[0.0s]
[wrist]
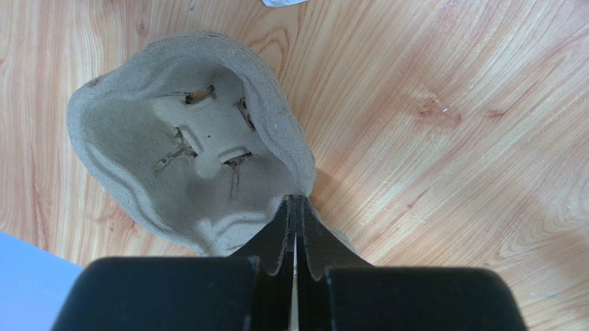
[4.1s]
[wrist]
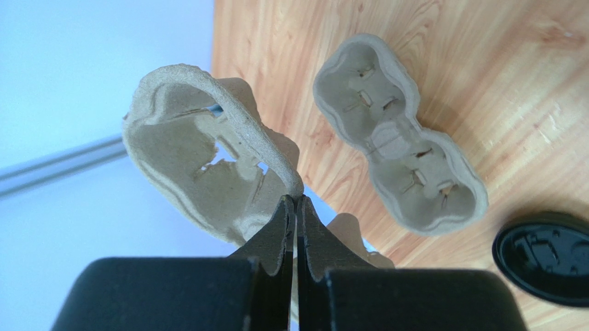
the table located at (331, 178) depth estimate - 44.9 cm
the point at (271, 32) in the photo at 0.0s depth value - 15.9 cm
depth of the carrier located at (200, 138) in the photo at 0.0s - 17.1 cm
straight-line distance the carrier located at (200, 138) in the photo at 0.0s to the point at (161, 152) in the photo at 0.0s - 2.6 cm
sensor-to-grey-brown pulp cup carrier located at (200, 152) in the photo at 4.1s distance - 18.4 cm
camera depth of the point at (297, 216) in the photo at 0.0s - 11.6 cm
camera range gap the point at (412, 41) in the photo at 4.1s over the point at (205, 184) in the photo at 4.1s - 10.7 cm
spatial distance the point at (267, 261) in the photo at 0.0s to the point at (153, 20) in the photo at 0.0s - 15.8 cm
